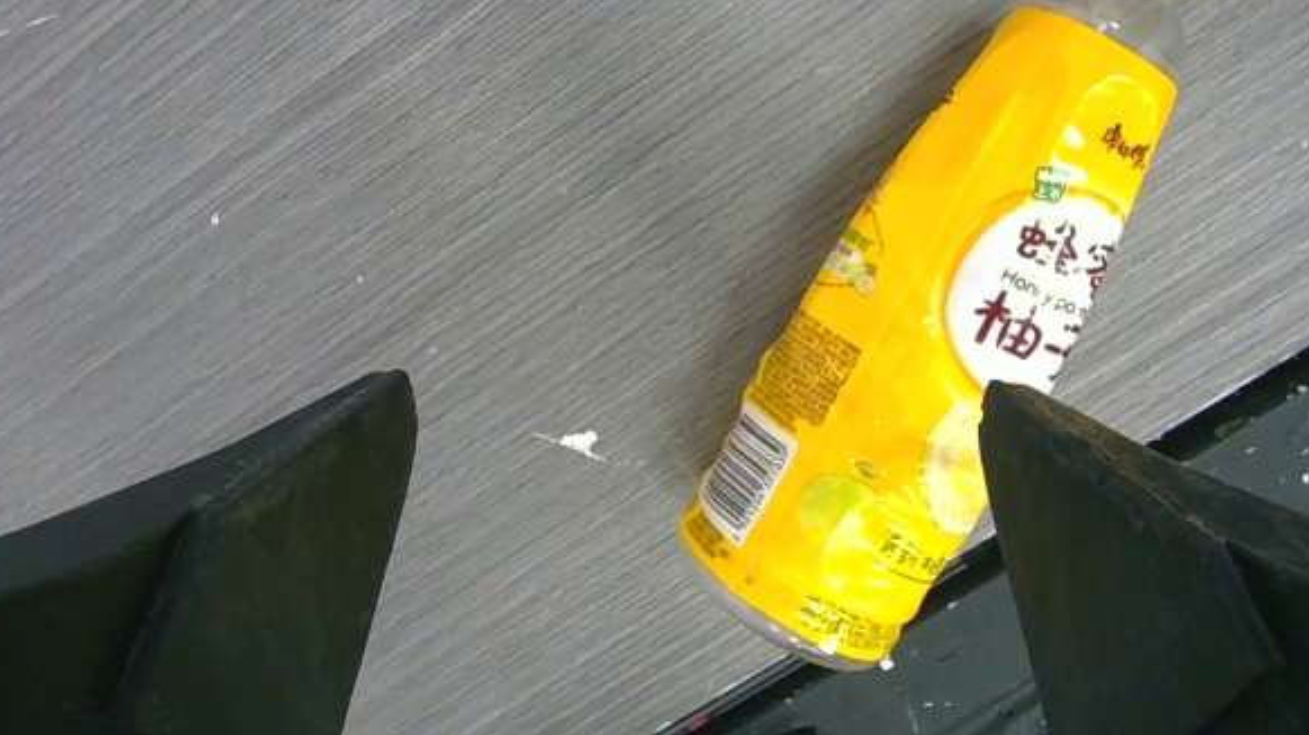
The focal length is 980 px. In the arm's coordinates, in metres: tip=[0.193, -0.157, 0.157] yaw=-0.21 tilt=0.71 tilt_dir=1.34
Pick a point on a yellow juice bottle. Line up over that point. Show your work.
Yellow juice bottle: at (950, 338)
Where the gripper would land: (688, 254)
Offset right in the picture ≈ 0.064 m
Offset up in the picture ≈ -0.013 m
Picture right, in the arm's axes = (cos(yaw), sin(yaw)) = (cos(-0.21), sin(-0.21)) = (0.978, -0.208)
Picture up, in the arm's axes = (-sin(yaw), cos(yaw)) = (0.208, 0.978)
Move = offset right * picture right + offset up * picture up = 0.064 * (0.978, -0.208) + (-0.013) * (0.208, 0.978) = (0.060, -0.026) m
New position = tip + move = (0.193, -0.157) + (0.060, -0.026) = (0.253, -0.183) m
Length of the move = sqrt(0.060^2 + (-0.026)^2) = 0.065 m
Already lined up (within 0.02 m)? 0.065 >= 0.02, so no
